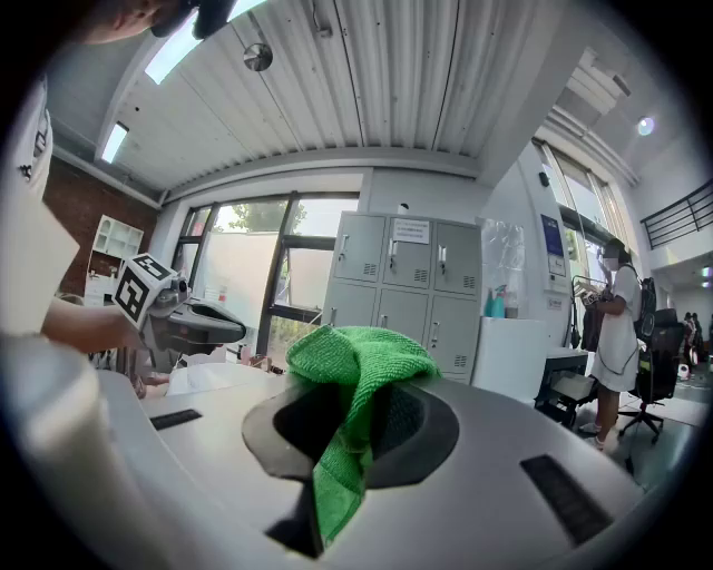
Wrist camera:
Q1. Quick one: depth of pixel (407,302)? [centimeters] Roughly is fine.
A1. Estimated at 93 cm.

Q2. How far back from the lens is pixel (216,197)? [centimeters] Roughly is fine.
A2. Roughly 222 cm from the viewpoint.

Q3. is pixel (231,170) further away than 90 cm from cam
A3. yes

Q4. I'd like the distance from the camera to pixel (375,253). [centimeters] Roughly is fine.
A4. Estimated at 100 cm.

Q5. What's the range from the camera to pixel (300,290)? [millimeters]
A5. Pixel (300,290) sits about 1874 mm away.

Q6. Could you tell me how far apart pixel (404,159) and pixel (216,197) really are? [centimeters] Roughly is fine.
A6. approx 302 cm

